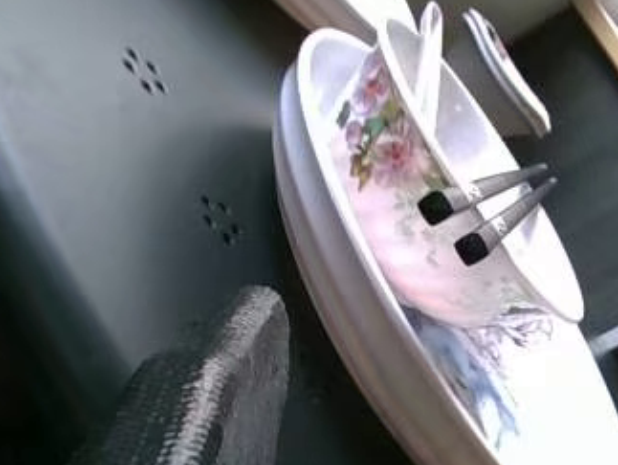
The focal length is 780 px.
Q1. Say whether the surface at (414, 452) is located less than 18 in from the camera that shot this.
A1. Yes

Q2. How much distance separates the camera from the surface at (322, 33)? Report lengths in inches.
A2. 11.4 in

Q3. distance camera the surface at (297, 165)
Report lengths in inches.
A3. 9.6 in

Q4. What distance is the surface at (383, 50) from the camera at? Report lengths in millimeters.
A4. 266 mm

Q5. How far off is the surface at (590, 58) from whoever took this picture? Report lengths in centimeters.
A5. 84.2 cm

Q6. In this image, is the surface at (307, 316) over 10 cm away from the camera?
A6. Yes

